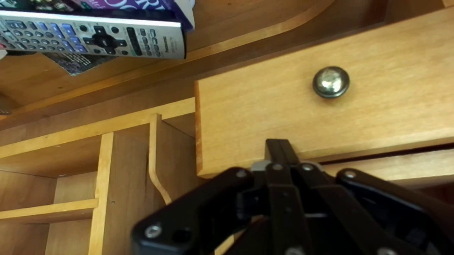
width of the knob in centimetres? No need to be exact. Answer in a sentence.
The knob is approximately 2 cm in width.
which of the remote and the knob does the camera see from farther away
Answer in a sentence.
Seen from the camera, of the remote and the knob the further one is the remote.
